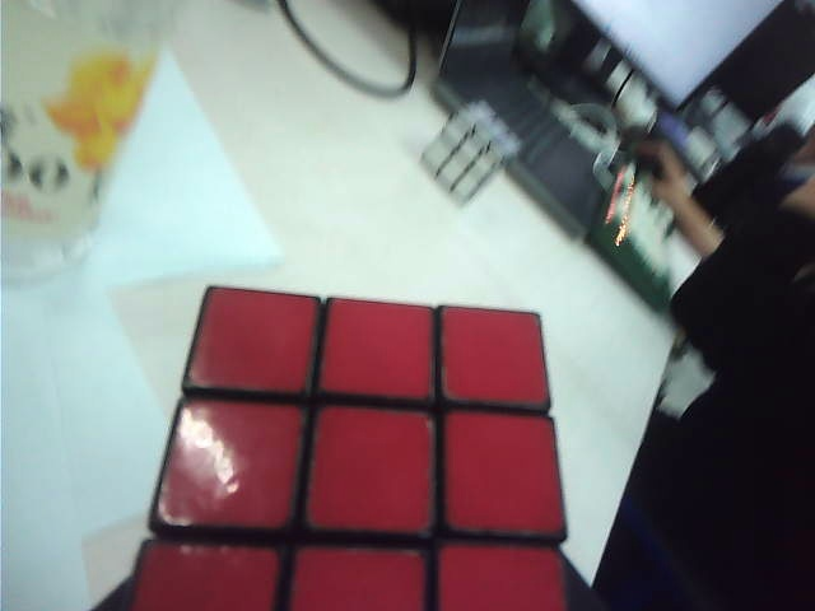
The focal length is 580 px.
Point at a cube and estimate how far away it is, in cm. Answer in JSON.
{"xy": [372, 463], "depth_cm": 8.1}
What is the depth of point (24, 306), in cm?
21.3
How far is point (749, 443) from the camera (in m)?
0.615
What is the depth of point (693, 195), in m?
1.138
